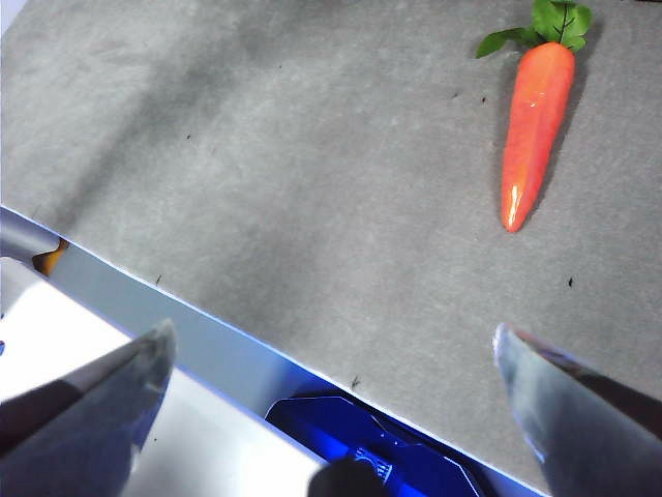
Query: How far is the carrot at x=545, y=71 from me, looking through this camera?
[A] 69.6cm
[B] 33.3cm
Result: B
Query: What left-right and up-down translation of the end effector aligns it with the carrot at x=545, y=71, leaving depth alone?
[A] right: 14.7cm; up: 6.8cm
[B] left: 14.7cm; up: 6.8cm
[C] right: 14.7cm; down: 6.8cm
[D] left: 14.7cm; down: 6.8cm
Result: A
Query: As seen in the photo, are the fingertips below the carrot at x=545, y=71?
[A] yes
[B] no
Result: A
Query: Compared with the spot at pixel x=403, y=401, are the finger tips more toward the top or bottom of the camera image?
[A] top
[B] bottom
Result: A
